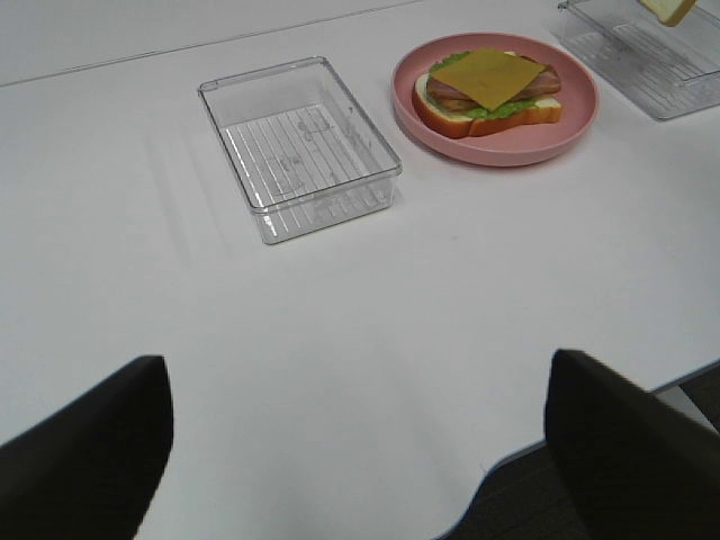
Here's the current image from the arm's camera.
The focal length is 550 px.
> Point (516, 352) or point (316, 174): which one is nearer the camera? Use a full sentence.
The nearer to the camera, of point (516, 352) and point (316, 174), is point (516, 352).
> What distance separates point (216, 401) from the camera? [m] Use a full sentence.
The depth of point (216, 401) is 0.378 metres.
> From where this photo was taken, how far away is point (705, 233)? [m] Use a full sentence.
The z-distance from the camera to point (705, 233) is 0.482 metres.
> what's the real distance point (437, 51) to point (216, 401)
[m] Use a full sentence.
The distance of point (437, 51) from point (216, 401) is about 0.454 metres.
